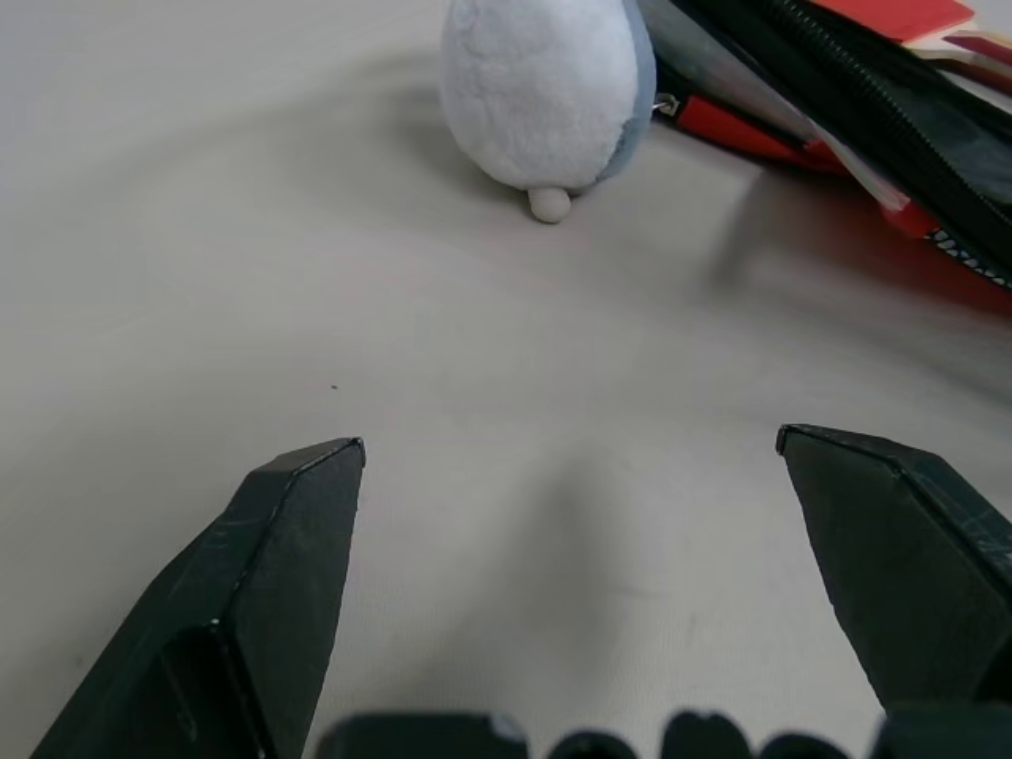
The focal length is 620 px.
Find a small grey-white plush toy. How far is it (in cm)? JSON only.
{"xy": [546, 79], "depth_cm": 18.4}
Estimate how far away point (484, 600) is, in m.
0.13
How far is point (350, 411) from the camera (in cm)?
15.2
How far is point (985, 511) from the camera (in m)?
0.07
